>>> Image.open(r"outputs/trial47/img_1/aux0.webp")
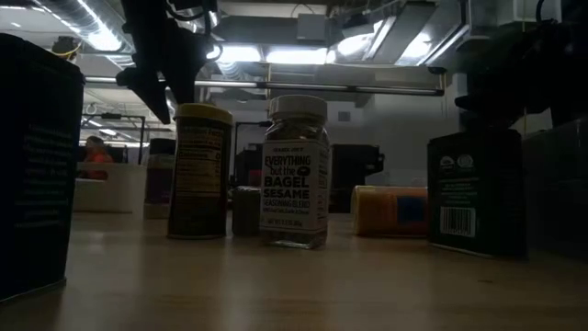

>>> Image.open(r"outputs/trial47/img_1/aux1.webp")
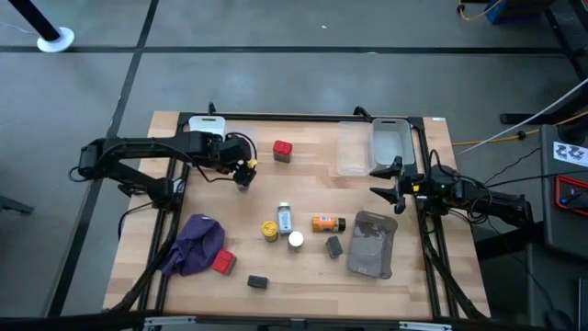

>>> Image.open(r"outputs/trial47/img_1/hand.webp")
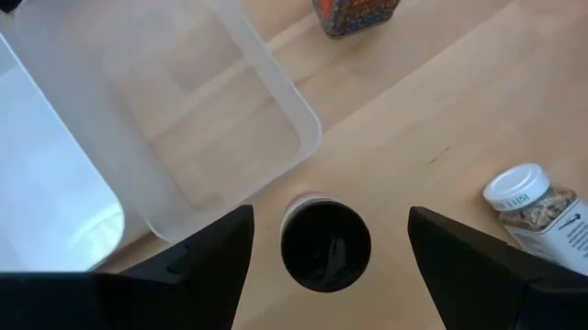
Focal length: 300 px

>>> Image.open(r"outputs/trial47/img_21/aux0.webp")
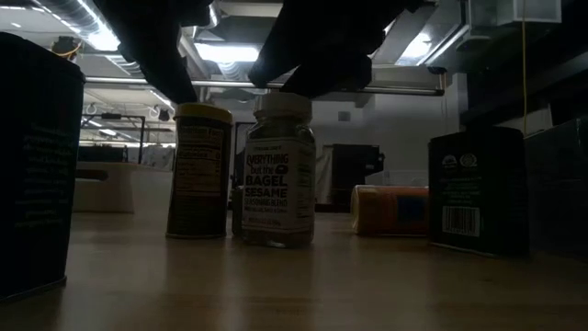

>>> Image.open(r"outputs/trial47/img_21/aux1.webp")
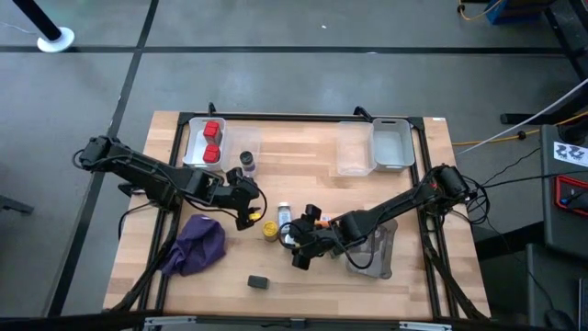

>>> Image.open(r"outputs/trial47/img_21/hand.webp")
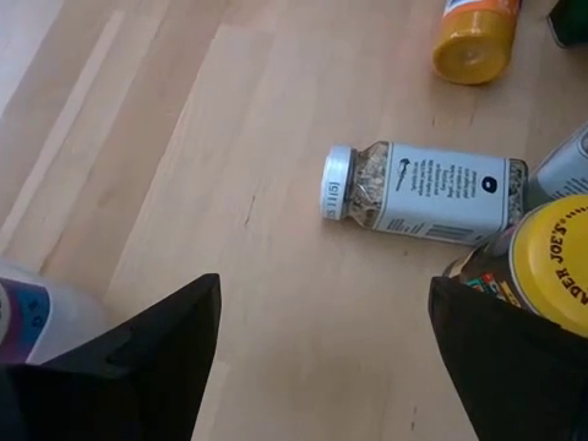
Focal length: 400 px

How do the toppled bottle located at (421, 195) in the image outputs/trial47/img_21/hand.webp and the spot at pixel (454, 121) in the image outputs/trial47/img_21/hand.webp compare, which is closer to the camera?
the toppled bottle located at (421, 195) in the image outputs/trial47/img_21/hand.webp
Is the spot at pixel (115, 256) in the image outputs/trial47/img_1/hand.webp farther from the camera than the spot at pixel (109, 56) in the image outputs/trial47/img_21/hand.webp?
no
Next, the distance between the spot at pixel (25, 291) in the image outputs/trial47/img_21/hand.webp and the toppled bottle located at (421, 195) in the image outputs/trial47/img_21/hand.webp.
about 0.211 m
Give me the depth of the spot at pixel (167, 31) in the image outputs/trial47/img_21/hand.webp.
about 0.318 m
